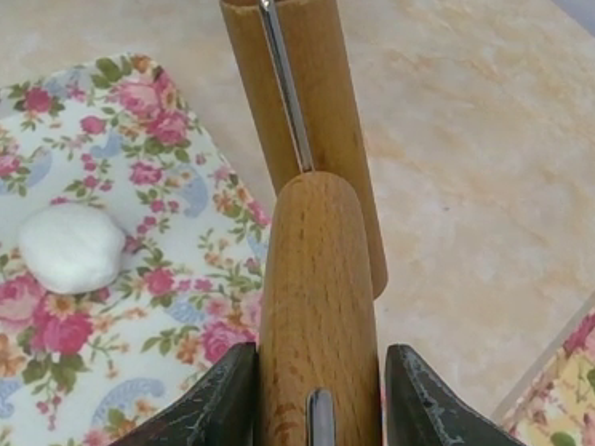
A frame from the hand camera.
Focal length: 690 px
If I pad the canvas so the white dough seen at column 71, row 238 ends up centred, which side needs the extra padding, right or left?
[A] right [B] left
[B] left
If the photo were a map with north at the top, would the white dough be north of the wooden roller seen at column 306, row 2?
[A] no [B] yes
[A] no
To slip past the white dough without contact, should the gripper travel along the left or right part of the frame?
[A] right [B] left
[A] right
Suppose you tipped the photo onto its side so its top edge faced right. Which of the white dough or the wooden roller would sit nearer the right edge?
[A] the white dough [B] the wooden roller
[B] the wooden roller
